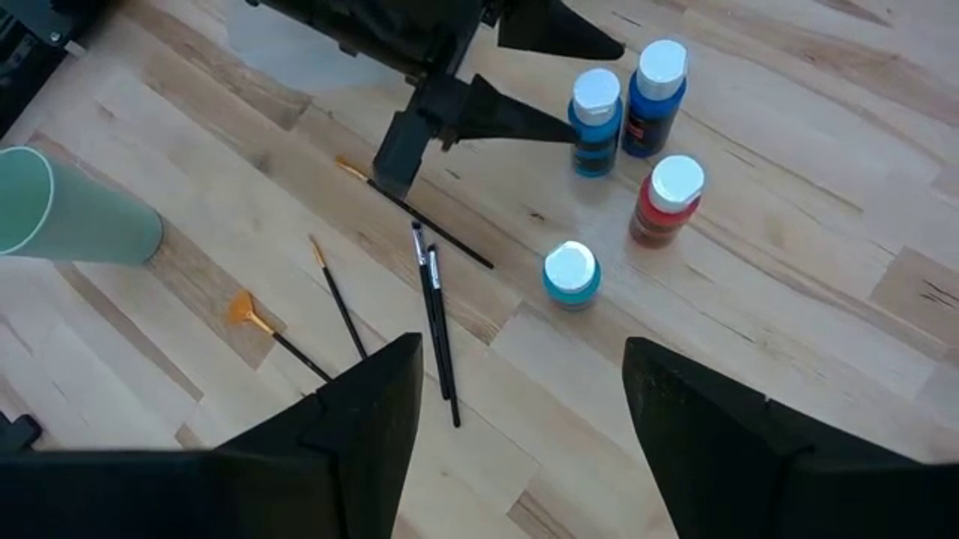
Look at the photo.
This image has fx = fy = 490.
Query: The gripper should point straight at the red bottle located at (670, 189). How far must it move in each in-plane direction?
(A) left by 91 mm, up by 6 mm
(B) right by 91 mm, up by 6 mm
Result: (B)
Query: What left-right and up-down translation of the end effector aligns it with the blue bottle located at (594, 111), leaving depth alone?
(A) left by 54 mm, down by 44 mm
(B) right by 54 mm, up by 44 mm
(C) left by 54 mm, up by 44 mm
(D) right by 54 mm, down by 44 mm
Result: (B)
Query: What's the distance between the gripper's fingertips and the cup located at (71, 219)?
(A) 760 mm
(B) 407 mm
Result: (B)
Query: Along the approach axis only, how far from the fingertips to the blue bottle located at (594, 111)?
(A) 377 mm
(B) 199 mm
Result: (B)
Query: Given the gripper's current pointing direction, how far ahead of the fingertips is the red bottle located at (670, 189)?
(A) 163 mm
(B) 116 mm
Result: (A)
